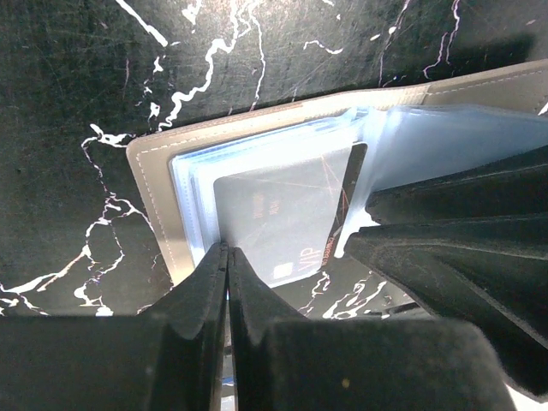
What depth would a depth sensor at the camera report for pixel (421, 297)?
0.149 m.

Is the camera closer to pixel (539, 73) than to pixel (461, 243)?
No.

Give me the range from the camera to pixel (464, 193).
0.148 m.

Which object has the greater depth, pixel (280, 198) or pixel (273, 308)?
Pixel (280, 198).

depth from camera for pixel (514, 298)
0.126 m.

